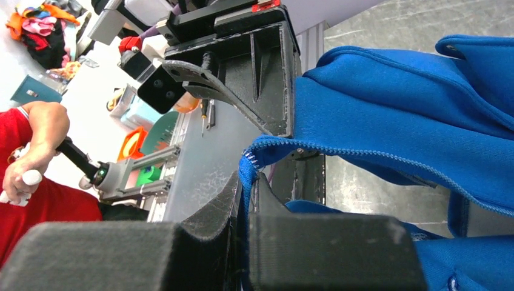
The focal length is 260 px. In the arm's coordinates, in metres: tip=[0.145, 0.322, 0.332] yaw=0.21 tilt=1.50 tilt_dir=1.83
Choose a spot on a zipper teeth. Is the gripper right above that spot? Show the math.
Zipper teeth: at (267, 142)
Spot straight below the gripper: (396, 265)
Error right in the image ≈ 0.017 m (as if seen from straight overhead; perspective puts the point's pixel left of the landing spot)
Error up in the image ≈ 0.012 m
Image right, in the arm's axes = (cos(yaw), sin(yaw)) = (cos(0.21), sin(0.21)) = (0.978, 0.208)
Image up, in the arm's axes = (-sin(yaw), cos(yaw)) = (-0.208, 0.978)
Move = error right × image right + error up × image up = 0.017 × (0.978, 0.208) + 0.012 × (-0.208, 0.978) = (0.014, 0.015) m
Goal = tip + move = (0.145, 0.322) + (0.014, 0.015) = (0.159, 0.337) m
Length of the move = √(0.014² + 0.015²) = 0.021 m
Lined up (within 0.02 m)? 0.021 ≥ 0.02, so no
